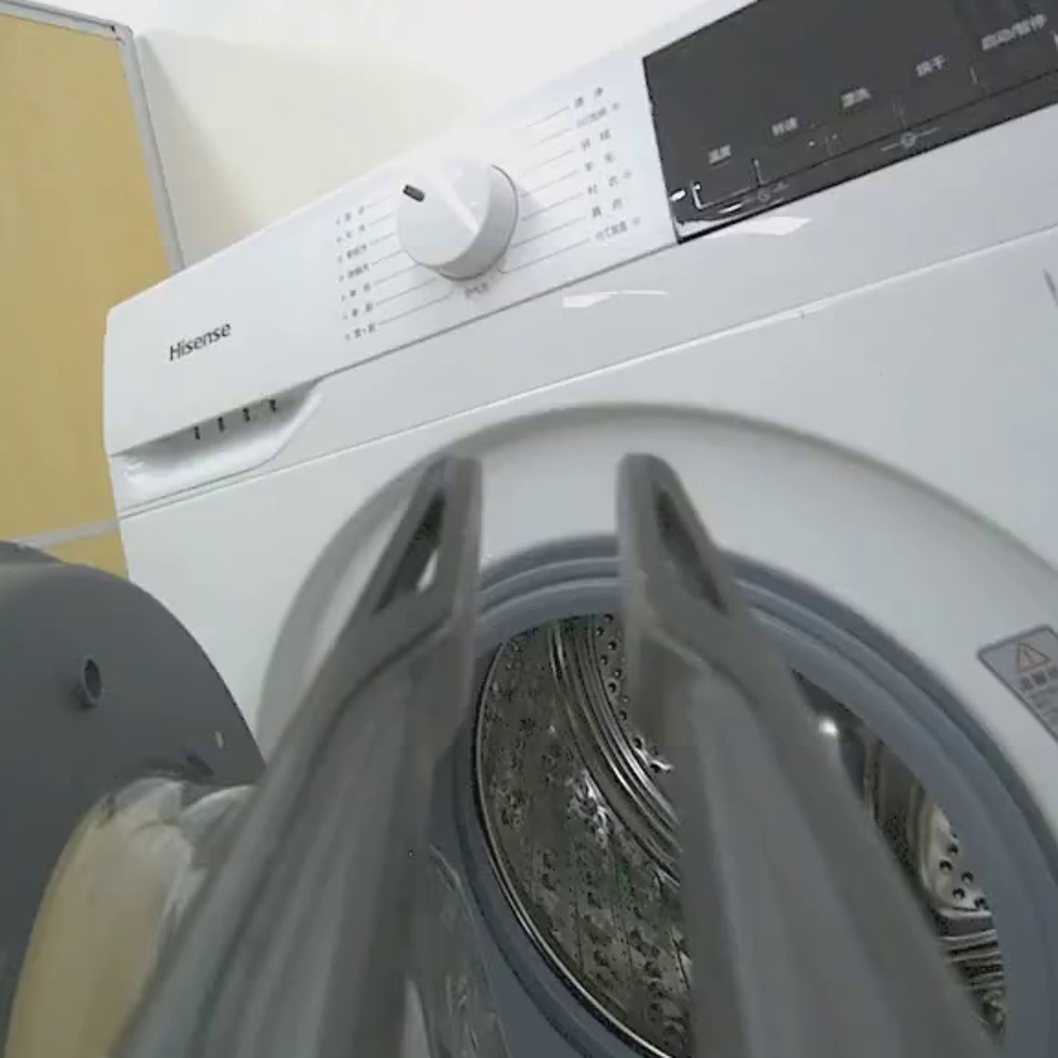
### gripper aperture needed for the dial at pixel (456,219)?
It measures about 2.1in.

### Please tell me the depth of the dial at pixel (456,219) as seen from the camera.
Estimated at 15.3in.

